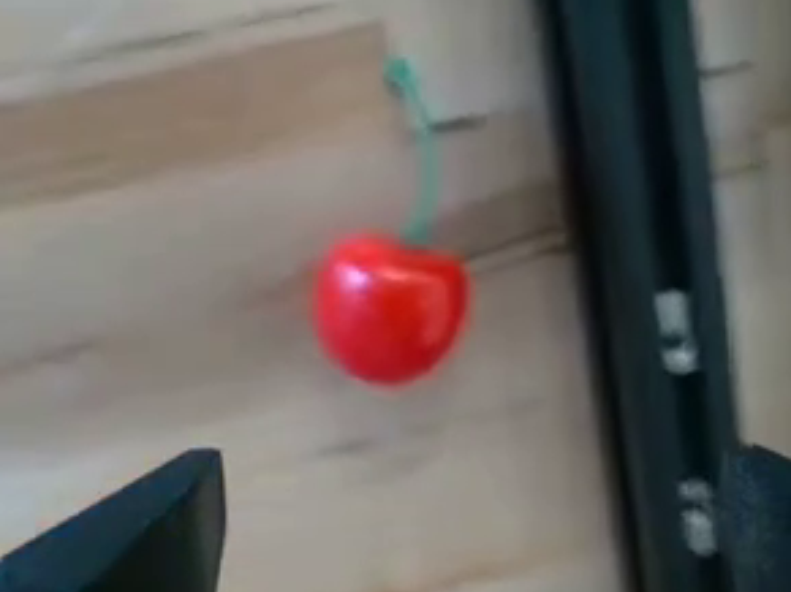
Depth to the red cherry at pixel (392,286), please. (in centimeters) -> 15.2
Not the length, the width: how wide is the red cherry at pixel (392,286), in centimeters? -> 2.6
